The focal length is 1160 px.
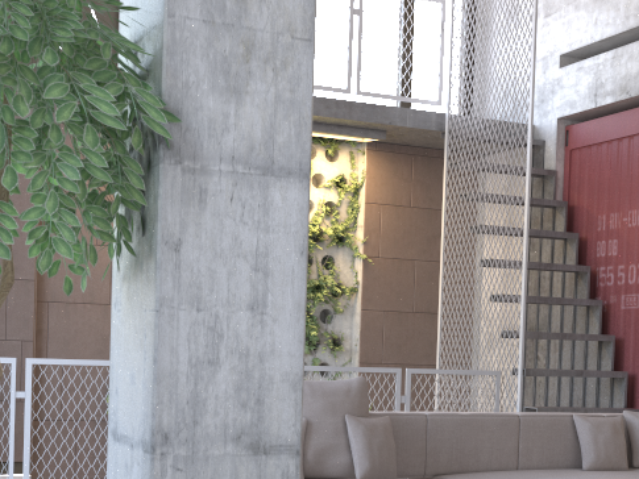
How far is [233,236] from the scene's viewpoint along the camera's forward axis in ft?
9.82

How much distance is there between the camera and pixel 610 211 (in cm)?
981

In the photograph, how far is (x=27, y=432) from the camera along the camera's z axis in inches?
299

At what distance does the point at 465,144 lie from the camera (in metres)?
11.0

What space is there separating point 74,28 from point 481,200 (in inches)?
298

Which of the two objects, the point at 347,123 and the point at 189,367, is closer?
the point at 189,367

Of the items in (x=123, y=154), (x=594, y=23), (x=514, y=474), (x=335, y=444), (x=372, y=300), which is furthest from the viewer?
(x=372, y=300)

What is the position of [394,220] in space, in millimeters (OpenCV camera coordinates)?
(714, -171, 11070)

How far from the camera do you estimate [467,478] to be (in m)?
6.29

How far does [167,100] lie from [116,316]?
684 mm

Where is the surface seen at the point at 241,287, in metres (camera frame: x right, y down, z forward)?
(-0.20, 0.13, 2.99)

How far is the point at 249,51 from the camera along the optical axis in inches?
120

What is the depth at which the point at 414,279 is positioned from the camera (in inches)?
437

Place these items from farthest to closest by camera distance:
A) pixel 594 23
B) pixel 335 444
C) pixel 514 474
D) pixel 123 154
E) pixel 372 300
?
1. pixel 372 300
2. pixel 594 23
3. pixel 514 474
4. pixel 335 444
5. pixel 123 154

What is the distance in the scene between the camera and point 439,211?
11.3 m

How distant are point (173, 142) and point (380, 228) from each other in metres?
8.12

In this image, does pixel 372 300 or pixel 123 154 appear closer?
pixel 123 154

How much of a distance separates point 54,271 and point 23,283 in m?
6.56

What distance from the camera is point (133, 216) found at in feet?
10.4

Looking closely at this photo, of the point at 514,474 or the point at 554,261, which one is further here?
the point at 554,261

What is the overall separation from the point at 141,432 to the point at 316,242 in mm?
8002

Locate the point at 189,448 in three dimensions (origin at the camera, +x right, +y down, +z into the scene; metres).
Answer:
(-0.33, 0.53, 2.90)

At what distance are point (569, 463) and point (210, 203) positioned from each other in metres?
4.47
